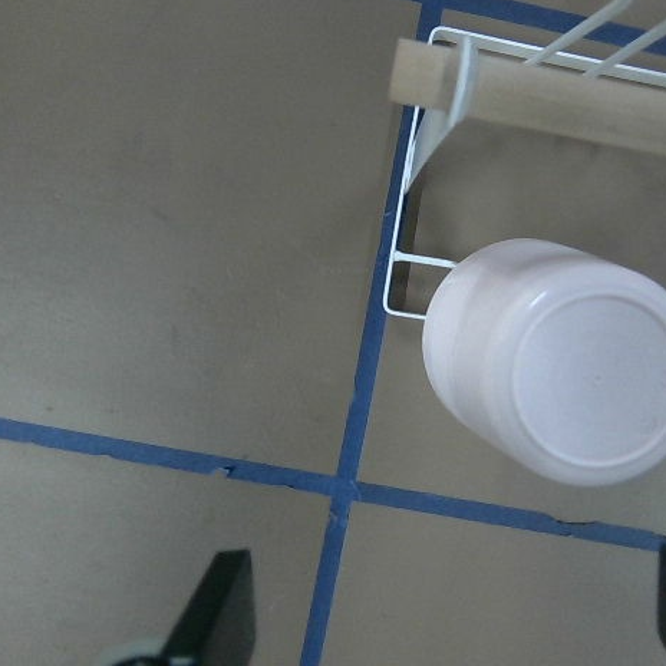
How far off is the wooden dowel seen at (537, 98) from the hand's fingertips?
approx 4 in
